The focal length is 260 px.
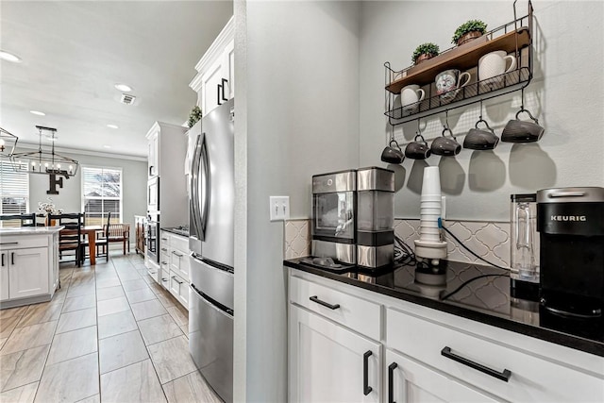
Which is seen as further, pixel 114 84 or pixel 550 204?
pixel 114 84

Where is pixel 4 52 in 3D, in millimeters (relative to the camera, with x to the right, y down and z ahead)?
(-2864, -1434, 2475)

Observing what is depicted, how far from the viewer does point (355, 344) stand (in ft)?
3.16

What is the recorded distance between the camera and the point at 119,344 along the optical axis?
222 centimetres

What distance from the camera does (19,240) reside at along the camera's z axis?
118 inches

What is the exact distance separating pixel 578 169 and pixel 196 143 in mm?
2053

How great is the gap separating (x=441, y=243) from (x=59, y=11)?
10.2ft

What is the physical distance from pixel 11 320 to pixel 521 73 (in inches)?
180

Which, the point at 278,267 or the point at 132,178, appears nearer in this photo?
the point at 278,267

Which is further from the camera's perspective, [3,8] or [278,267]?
[3,8]

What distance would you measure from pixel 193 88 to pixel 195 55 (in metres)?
0.50

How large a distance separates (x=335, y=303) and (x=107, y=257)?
6332 mm

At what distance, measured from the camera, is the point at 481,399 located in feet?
2.22

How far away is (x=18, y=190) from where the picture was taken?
5.98 m

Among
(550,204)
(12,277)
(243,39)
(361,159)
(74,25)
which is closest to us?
(550,204)

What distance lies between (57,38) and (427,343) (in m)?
3.51

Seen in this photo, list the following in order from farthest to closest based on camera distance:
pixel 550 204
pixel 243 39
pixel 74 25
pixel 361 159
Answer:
pixel 74 25 > pixel 361 159 > pixel 243 39 > pixel 550 204

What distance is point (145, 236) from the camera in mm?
4609

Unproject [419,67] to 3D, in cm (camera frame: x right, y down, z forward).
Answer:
(61, -69, 133)

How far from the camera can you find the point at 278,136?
49.8 inches

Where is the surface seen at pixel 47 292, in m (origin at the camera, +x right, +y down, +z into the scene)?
(-3.13, 1.11, 3.16)

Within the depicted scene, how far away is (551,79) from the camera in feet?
3.42

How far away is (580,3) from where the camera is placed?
987 mm
